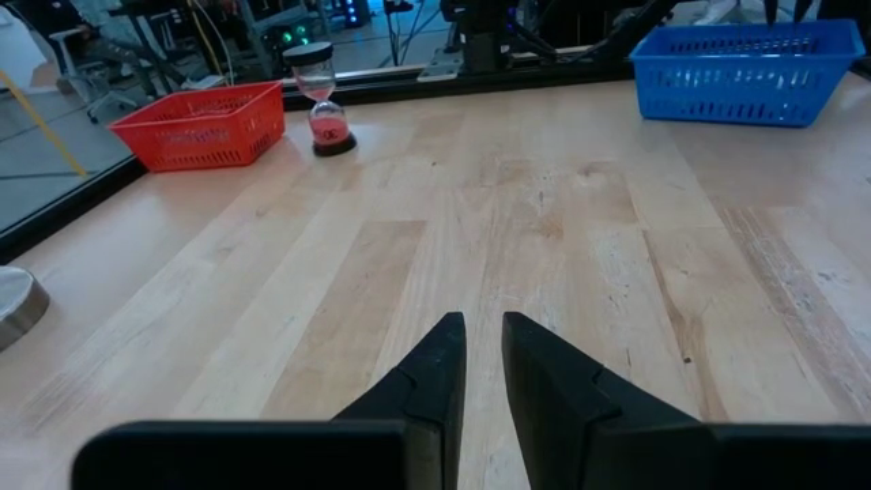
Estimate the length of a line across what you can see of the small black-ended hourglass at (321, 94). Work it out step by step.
True size ≈ 10.1 cm
Opposite edges: (305, 45), (340, 152)
Apparent size = √((340 - 305)² + (152 - 45)²) = 113 px
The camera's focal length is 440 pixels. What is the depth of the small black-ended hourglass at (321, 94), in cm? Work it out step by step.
Depth = focal length · true size / apparent size = 440 · 10.1 / 113 = 39.3 cm
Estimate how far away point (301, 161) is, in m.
0.443
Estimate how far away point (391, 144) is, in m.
0.442
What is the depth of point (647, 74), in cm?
37.2
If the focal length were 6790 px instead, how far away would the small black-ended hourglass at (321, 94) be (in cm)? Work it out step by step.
Depth = focal length · true size / apparent size = 6790 · 10.1 / 113 = 606.9 cm
